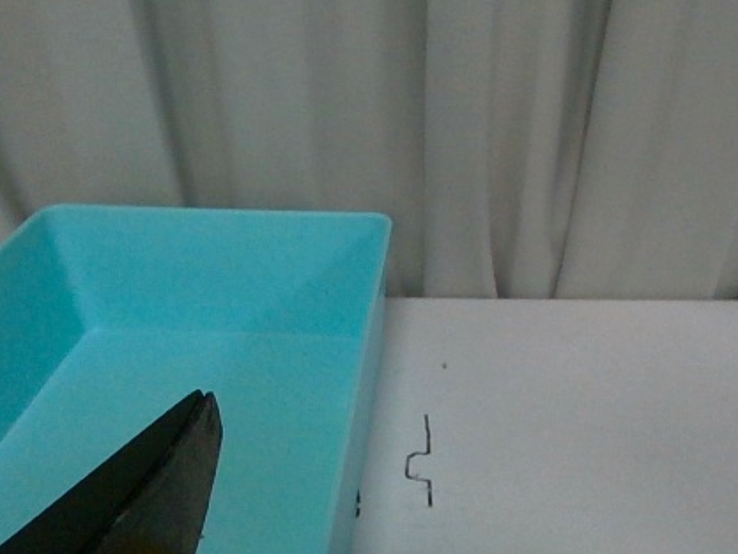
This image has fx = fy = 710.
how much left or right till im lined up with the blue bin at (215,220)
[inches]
Should be 6.0 inches left.
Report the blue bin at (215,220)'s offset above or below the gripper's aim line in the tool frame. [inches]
The gripper should go 6.1 inches down.
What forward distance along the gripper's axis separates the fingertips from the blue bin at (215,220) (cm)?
Estimated 35.0 centimetres.
